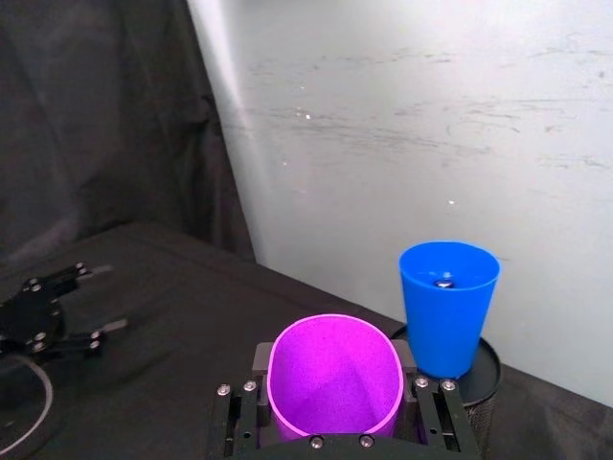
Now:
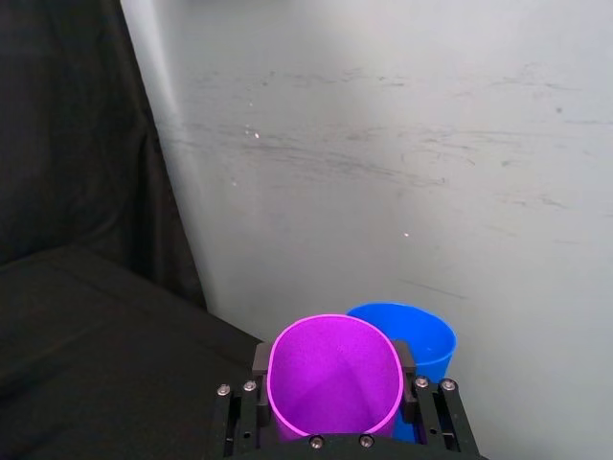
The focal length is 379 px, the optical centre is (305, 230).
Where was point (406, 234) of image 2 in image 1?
[451, 201]
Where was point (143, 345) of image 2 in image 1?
[223, 295]
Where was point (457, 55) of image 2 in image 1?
[502, 29]
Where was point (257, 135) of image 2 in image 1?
[308, 116]
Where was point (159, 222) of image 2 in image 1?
[217, 201]
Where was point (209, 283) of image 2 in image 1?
[259, 259]
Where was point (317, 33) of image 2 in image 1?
[367, 17]
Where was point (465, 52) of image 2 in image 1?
[509, 26]
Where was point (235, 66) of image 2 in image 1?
[287, 53]
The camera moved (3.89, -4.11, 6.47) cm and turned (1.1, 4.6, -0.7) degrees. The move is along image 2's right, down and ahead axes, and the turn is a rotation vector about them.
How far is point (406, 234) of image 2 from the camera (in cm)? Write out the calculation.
In image 1: (451, 201)
Lens distortion: small
Without the rotation = (451, 201) rotated by (-1.1, -4.6, 0.7) degrees = (417, 211)
Parallax in y = 211 − 234 = -23 px
Pixels from centre = 211 − 230 = -19 px
Depth = (focal length × move down − pixels from centre × move ahead) ÷ parallax = (379 × (-4.11) − (-19) × 6.47) ÷ (-23) = (-1557.69 − (-122.93)) ÷ (-23) = -1434.76 ÷ (-23) = 62.4 cm
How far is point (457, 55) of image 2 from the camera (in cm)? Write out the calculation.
In image 1: (502, 29)
Lens distortion: small
Without the rotation = (502, 29) rotated by (-1.1, -4.6, 0.7) degrees = (465, 48)
Parallax in x = 465 − 457 = 8 px, too small to triangulate
Depth ≈ 48.1 cm
